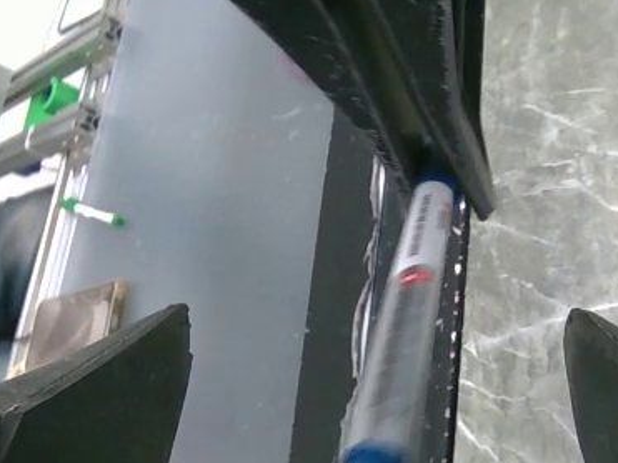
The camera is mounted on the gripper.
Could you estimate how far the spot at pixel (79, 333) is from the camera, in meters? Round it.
0.63
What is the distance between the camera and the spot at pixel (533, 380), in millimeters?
311
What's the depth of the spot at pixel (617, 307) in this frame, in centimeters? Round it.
29
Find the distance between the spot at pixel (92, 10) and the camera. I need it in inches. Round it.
36
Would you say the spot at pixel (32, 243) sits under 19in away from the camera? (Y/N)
N
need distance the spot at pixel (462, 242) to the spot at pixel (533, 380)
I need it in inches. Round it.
4
